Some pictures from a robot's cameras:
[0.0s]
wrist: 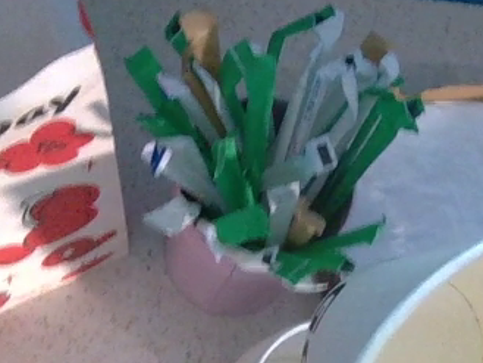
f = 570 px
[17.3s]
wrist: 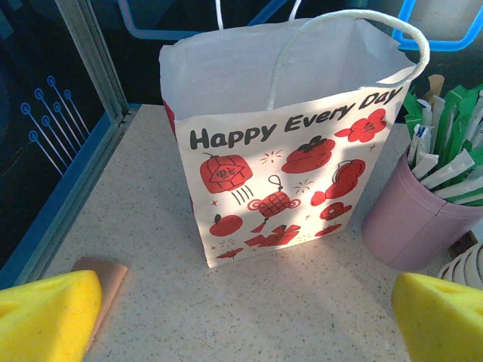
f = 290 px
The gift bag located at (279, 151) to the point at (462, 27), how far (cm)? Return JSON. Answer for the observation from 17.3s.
{"result_cm": 44.7}
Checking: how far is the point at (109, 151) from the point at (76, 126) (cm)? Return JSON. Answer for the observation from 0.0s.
{"result_cm": 3.7}
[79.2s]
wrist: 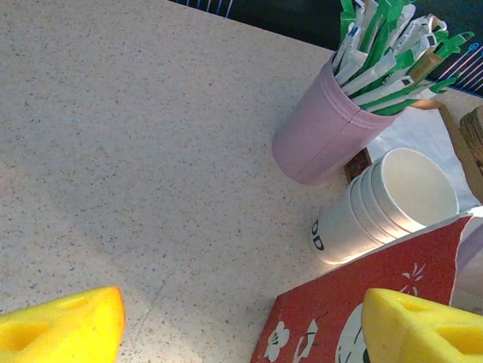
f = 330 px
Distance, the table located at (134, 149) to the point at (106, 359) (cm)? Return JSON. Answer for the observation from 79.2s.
{"result_cm": 35.5}
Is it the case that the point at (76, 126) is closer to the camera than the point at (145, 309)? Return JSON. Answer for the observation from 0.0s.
{"result": true}
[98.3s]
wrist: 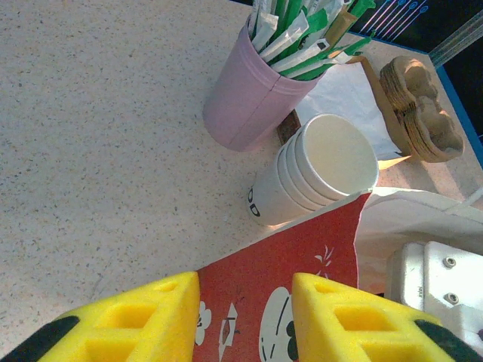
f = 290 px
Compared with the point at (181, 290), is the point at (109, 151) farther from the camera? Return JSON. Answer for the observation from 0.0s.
{"result": false}
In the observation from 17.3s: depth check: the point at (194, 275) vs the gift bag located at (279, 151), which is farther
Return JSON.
{"result": "point at (194, 275)"}
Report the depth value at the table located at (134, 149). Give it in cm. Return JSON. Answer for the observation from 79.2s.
{"result_cm": 41.2}
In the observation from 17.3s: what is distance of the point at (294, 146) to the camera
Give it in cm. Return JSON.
{"result_cm": 26.1}
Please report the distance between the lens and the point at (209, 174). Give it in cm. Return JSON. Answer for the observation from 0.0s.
{"result_cm": 29.5}
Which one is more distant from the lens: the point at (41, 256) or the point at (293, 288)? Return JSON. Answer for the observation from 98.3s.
{"result": "point at (41, 256)"}
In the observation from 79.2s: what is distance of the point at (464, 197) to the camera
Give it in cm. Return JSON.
{"result_cm": 52.2}
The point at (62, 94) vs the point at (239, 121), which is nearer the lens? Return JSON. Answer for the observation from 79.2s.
{"result": "point at (62, 94)"}
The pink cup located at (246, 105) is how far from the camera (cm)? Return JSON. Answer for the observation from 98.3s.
{"result_cm": 34.1}
